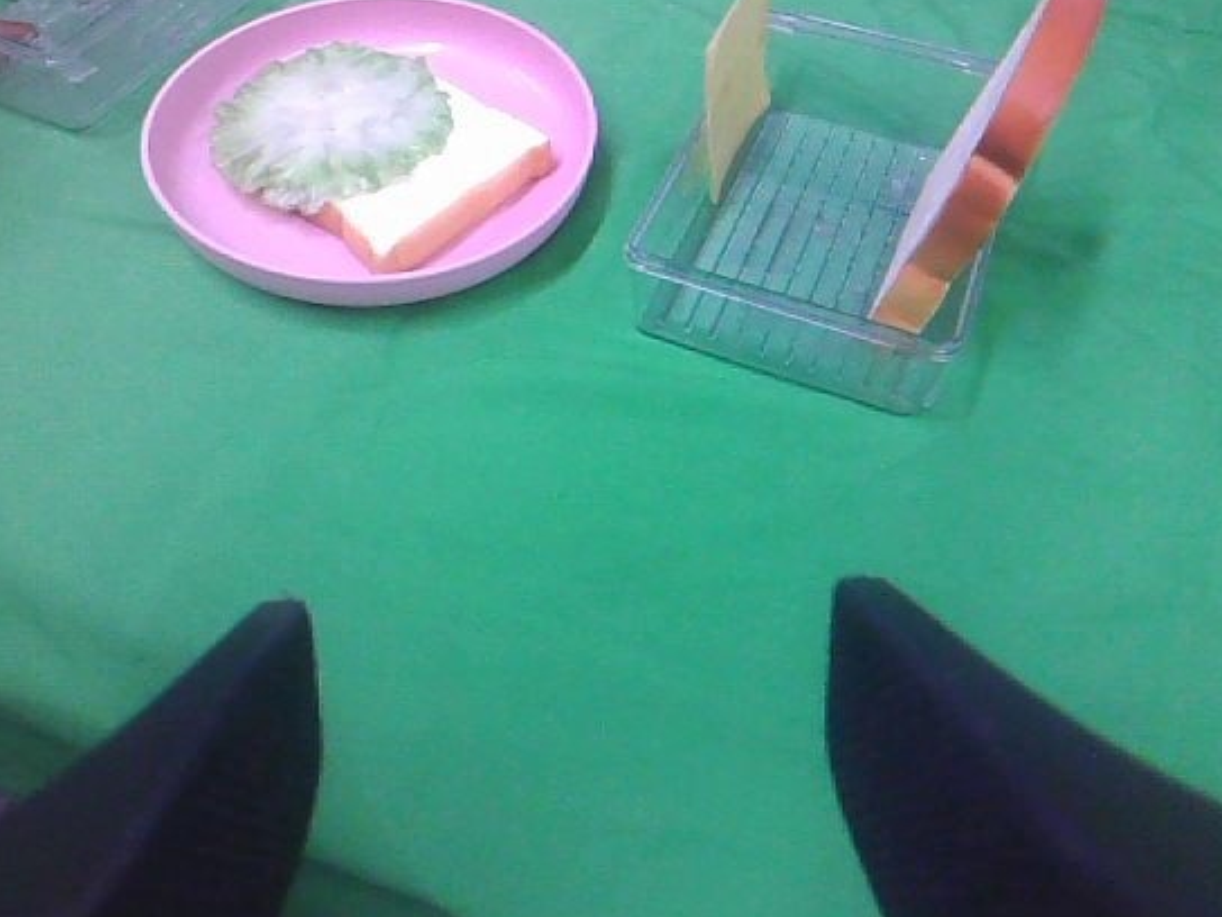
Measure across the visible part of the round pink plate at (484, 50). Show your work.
Real span ≈ 20.1 cm
Edges: (142, 149), (594, 149)
Span in the image = 594 - 142 = 452 px
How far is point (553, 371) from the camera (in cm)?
46.0
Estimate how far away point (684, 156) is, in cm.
48.3
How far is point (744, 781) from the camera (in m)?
0.352
